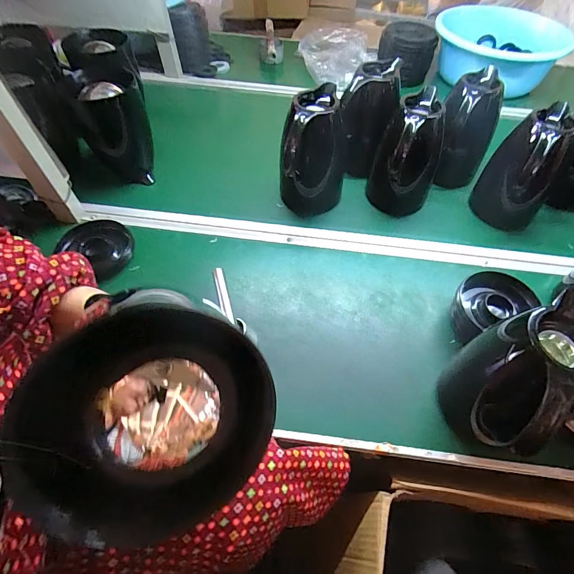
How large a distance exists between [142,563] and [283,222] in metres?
0.525

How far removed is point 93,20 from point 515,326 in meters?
1.139

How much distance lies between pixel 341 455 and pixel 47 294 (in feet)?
1.204

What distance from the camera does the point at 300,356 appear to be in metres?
0.538

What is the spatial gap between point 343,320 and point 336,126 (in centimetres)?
40.4

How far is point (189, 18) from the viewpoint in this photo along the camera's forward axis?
2.979ft

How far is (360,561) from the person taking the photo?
0.445 meters

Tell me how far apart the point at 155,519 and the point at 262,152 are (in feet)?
2.635

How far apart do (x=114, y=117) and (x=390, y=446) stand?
700 millimetres

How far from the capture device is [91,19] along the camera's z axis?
0.885 m

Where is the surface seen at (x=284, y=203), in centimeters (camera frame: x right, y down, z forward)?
(-0.2, -17.6, 73.1)

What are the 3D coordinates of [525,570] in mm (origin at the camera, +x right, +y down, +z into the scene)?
(361, 425, 519)

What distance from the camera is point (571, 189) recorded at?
0.672 meters

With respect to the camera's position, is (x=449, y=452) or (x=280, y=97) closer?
(x=449, y=452)

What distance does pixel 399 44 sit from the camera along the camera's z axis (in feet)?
3.122

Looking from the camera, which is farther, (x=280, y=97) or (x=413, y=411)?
(x=280, y=97)

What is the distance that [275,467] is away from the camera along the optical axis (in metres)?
0.368

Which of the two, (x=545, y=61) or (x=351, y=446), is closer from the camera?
(x=351, y=446)

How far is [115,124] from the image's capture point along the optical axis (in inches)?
25.36

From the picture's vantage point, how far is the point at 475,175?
0.726 metres

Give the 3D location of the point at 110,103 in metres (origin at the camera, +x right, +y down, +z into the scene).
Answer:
(-0.306, -0.322, 0.624)

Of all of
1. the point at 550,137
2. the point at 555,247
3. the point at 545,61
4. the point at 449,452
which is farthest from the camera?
the point at 545,61

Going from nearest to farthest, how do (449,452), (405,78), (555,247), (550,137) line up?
(449,452)
(550,137)
(555,247)
(405,78)
